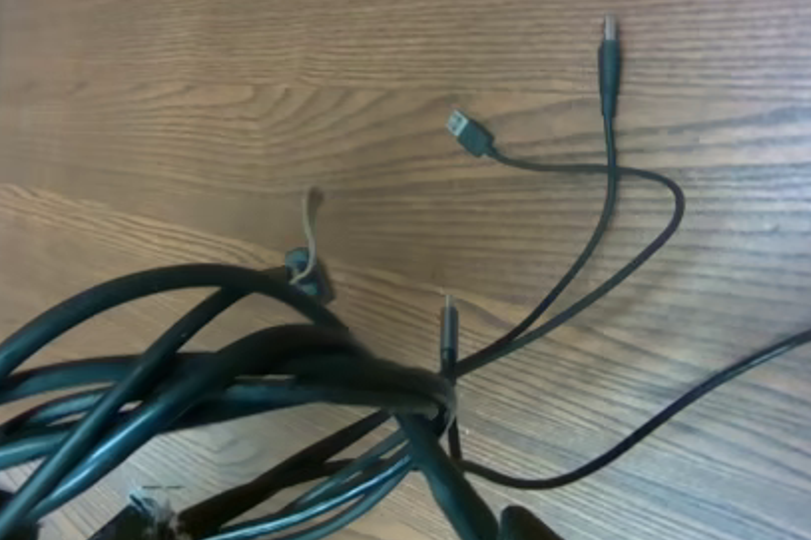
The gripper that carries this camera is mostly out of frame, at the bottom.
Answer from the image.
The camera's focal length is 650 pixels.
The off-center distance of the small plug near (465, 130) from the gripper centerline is 0.072m right.
